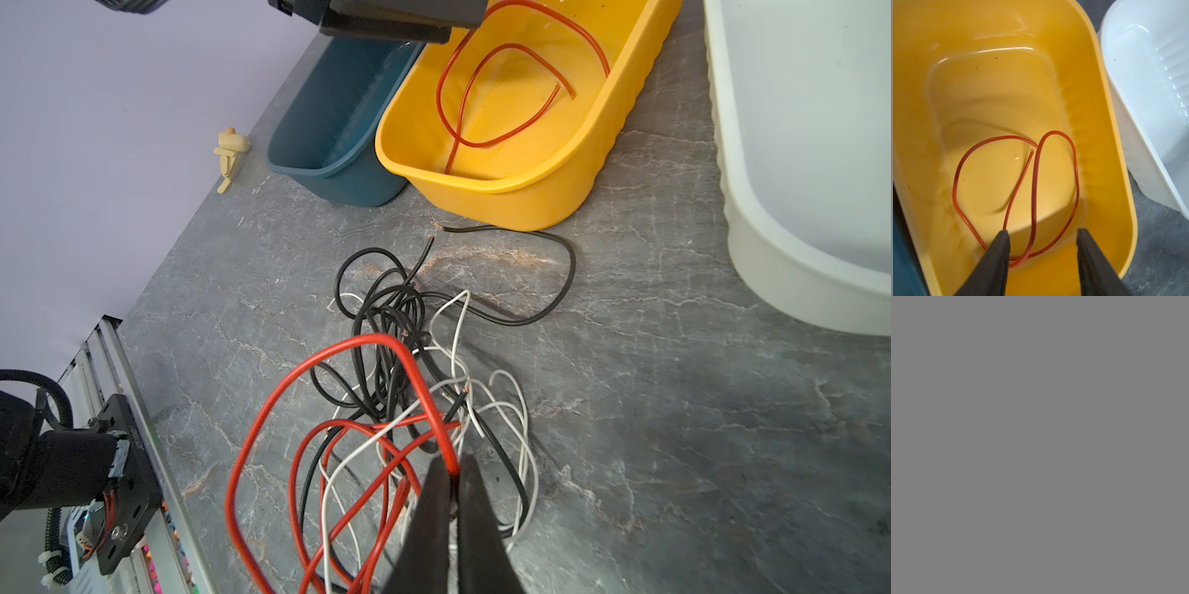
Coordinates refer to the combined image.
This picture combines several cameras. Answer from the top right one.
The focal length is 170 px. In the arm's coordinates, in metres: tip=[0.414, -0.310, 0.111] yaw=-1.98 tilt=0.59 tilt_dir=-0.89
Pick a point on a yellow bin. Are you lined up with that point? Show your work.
Yellow bin: pixel (903, 102)
Where the gripper would land: (1013, 201)
Error right in the picture ≈ -0.088 m
Error up in the picture ≈ 0.082 m
Picture right, in the arm's axes = (cos(yaw), sin(yaw)) = (cos(-1.98), sin(-1.98)) = (-0.398, -0.917)
Picture up, in the arm's axes = (-sin(yaw), cos(yaw)) = (0.917, -0.398)
Move = error right · picture right + error up · picture up = -0.088 · (-0.398, -0.917) + 0.082 · (0.917, -0.398) = (0.110, 0.048) m
Target = tip + move = (0.414, -0.310) + (0.110, 0.048) = (0.524, -0.262) m
Distance to move = √(0.110² + 0.048²) = 0.120 m
Lined up (within 0.02 m)? 0.120 ≥ 0.02, so no
